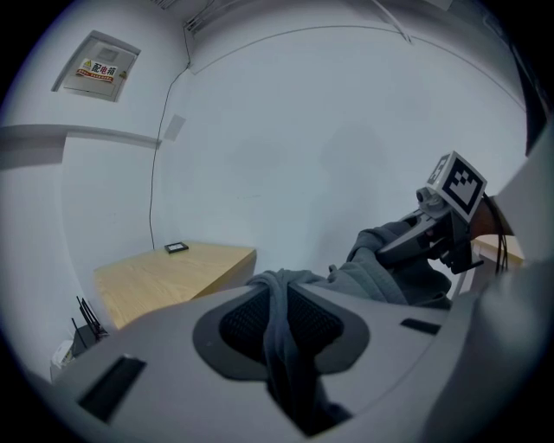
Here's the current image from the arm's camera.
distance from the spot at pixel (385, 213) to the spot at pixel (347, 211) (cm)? 17.4
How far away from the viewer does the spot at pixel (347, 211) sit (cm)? 51.9
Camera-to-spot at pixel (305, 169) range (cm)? 54.5
